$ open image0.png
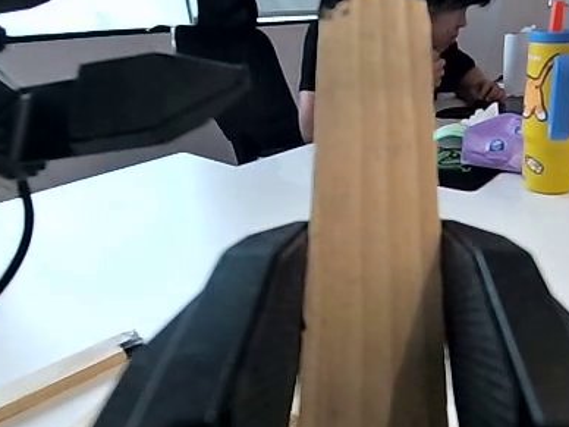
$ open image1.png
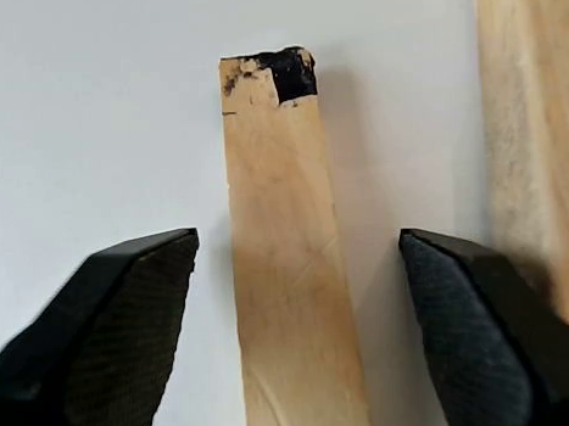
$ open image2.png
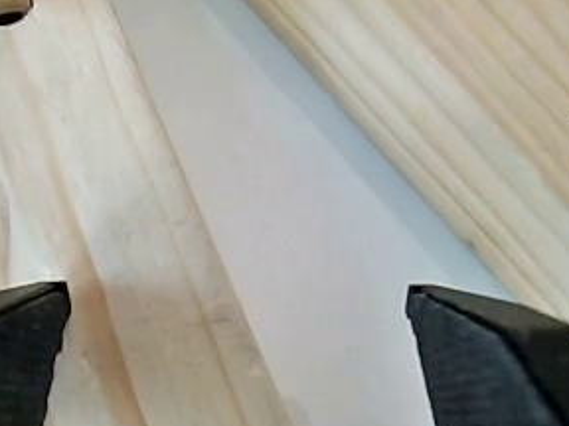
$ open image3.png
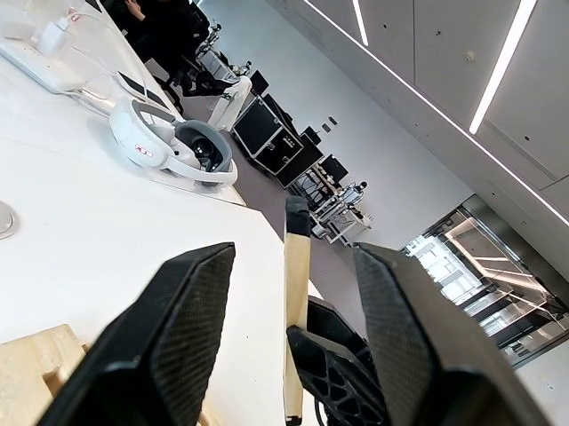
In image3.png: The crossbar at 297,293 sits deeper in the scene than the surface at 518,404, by 9.1 centimetres.
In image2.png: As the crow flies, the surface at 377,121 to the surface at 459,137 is 1.9 centimetres.
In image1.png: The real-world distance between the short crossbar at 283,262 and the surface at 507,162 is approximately 5.7 centimetres.
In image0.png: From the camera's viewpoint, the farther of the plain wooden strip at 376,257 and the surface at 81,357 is the surface at 81,357.
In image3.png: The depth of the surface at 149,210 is 43.7 centimetres.
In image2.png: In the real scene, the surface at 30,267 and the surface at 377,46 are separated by 8.4 centimetres, point to point.
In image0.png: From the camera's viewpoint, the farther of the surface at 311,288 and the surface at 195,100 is the surface at 195,100.
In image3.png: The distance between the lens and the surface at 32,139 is 35.2 centimetres.
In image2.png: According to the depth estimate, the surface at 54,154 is 10.6 centimetres from the camera.
